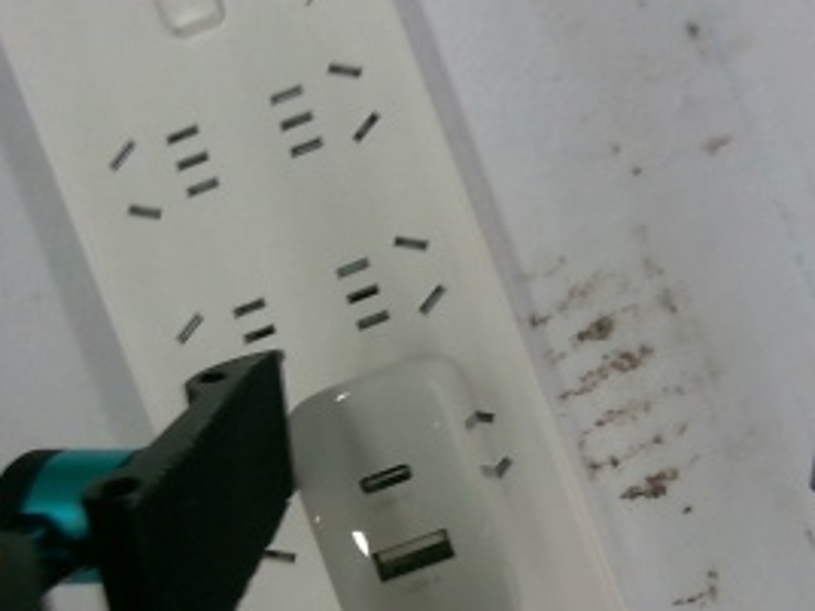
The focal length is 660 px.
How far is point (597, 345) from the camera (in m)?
0.18
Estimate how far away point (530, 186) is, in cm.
17.9
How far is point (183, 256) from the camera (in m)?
0.15
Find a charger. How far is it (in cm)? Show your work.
Position in the image: (409, 530)
Edge pixels: (316, 540), (494, 502)
Span in the image = sqrt((494 - 316)^2 + (540 - 502)^2) = 182 px
Real span: about 3.7 cm
Distance from the camera = focal length * real span / span in the image = 660 * 3.7 / 182 = 13.4 cm
